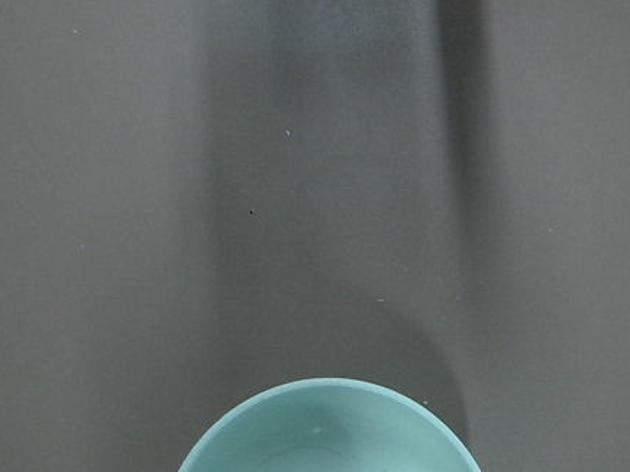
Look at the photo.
From the viewpoint of this photo, pixel column 90, row 281 is 340 millimetres away.
The camera sees pixel column 135, row 356 at a depth of 334 millimetres.
The range from the camera to pixel column 0, row 132 is 353 millimetres.
